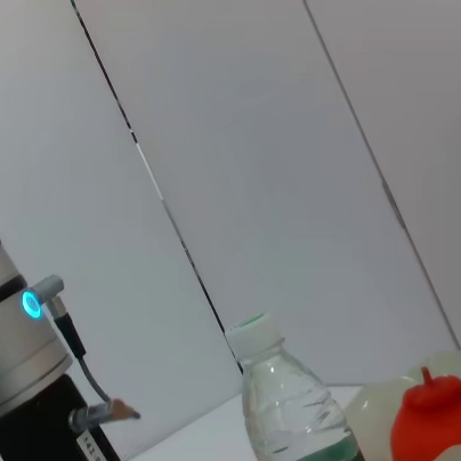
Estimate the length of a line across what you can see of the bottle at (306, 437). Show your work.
Real size: about 5.8 cm
Edge pixels: (257, 459), (346, 420)
Size in pixels = sqrt((346 - 257)^2 + (459 - 420)^2) = 97 px
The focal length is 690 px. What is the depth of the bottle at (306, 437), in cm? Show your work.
Depth = focal length * real size / size in pixels = 690 * 5.8 / 97 = 41.3 cm
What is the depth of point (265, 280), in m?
0.879
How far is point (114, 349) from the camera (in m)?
0.953
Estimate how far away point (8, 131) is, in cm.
93.7
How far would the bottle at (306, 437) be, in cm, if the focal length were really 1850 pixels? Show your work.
Depth = focal length * real size / size in pixels = 1850 * 5.8 / 97 = 110.6 cm
